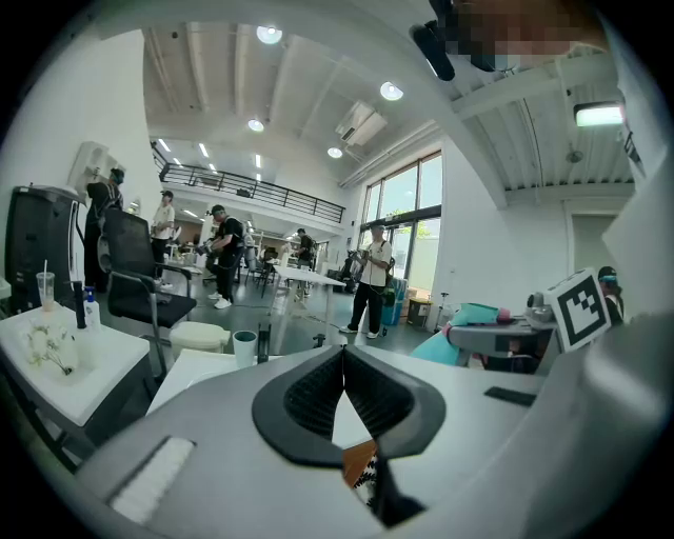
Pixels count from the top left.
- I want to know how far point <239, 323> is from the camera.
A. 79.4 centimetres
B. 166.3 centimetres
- B
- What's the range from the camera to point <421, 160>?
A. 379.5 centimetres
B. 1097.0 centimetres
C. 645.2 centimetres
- A
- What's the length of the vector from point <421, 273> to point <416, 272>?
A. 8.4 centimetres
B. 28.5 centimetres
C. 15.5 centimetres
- C
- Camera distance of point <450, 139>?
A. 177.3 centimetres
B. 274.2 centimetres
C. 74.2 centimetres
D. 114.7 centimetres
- B
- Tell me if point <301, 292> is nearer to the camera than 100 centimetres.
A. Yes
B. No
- B
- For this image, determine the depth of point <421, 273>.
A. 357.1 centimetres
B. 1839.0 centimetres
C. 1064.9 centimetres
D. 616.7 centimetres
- A
